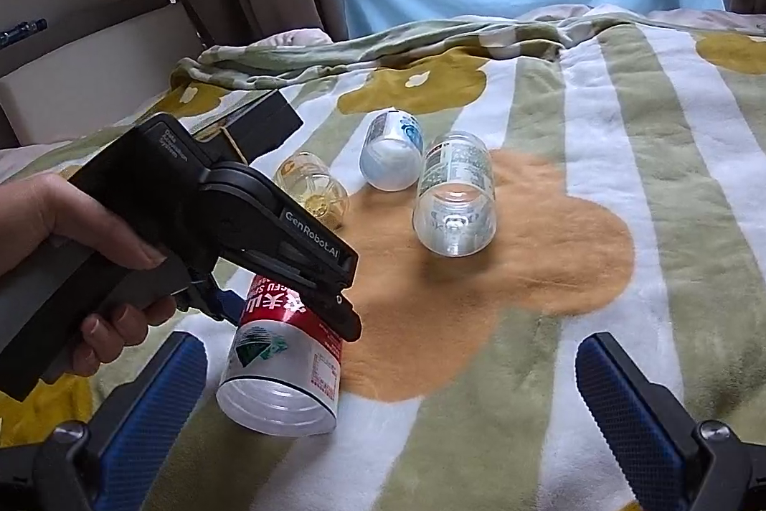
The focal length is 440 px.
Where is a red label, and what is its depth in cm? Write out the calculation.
Position in the image: (270, 300)
Edge pixels: (246, 300), (331, 329)
Apparent size = sqrt((331 - 246)^2 + (329 - 300)^2) = 90 px
True size ≈ 5.2 cm
Distance from the camera = focal length * true size / apparent size = 440 * 5.2 / 90 = 25.4 cm
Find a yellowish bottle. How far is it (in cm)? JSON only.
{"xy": [305, 177], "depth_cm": 38.9}
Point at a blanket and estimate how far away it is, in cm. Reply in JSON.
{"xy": [739, 203], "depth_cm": 27.0}
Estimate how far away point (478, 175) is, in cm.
32.1
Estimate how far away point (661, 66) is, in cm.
46.5
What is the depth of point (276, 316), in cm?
22.9
